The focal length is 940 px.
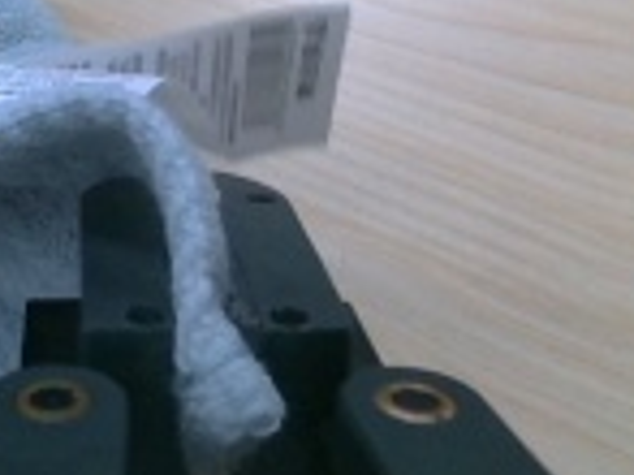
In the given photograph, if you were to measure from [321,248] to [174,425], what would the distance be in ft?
0.47

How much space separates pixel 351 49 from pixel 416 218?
0.06 m

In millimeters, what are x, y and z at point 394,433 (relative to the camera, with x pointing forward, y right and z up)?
(70, 5, -14)

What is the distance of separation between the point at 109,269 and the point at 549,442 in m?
0.12

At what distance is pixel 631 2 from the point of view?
27.4cm

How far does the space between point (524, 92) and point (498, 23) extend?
0.03 meters

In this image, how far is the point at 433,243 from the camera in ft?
0.72

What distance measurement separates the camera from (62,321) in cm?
8.6

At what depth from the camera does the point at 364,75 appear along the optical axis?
10.19 inches

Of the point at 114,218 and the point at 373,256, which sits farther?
the point at 373,256

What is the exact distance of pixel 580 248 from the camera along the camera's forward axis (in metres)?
0.22

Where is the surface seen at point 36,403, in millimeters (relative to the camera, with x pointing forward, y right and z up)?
(69, -21, -13)

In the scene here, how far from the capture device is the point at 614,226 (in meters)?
0.22

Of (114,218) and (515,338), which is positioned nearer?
(114,218)

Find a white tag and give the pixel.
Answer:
(235, 75)

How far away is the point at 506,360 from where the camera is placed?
20.0 cm

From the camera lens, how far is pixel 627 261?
0.22 meters
